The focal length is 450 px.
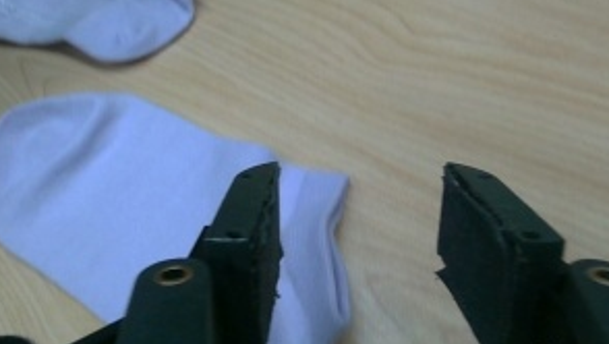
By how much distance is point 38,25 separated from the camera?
26.2 cm

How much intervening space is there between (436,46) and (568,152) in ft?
0.25

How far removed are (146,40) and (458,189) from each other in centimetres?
19.8

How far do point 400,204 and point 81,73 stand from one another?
17.8 cm

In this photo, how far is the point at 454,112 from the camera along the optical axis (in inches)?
7.24

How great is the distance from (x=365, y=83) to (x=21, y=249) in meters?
0.15

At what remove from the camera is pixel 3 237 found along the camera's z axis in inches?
7.10

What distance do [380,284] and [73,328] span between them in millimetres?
104

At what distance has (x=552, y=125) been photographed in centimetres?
17.3

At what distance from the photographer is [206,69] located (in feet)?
0.73

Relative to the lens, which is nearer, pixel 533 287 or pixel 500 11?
pixel 533 287

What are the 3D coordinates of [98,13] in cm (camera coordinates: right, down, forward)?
(-11.5, -8.9, 25.5)

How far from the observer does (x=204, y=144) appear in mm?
192

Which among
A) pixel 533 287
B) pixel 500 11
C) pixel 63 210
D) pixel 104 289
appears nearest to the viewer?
pixel 533 287

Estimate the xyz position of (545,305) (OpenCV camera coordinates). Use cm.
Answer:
(3.9, 2.1, 7.1)

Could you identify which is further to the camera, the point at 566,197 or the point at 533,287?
the point at 566,197

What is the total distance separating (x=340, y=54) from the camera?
0.705 feet

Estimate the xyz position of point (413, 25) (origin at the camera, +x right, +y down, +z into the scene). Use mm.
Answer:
(54, -72, 220)

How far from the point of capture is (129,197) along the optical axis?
0.594 feet

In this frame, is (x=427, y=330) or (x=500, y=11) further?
(x=500, y=11)

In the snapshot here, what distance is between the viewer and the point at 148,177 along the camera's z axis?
186mm

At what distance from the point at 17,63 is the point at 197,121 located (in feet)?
0.40

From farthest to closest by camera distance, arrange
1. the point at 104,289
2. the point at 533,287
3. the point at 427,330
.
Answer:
1. the point at 104,289
2. the point at 427,330
3. the point at 533,287
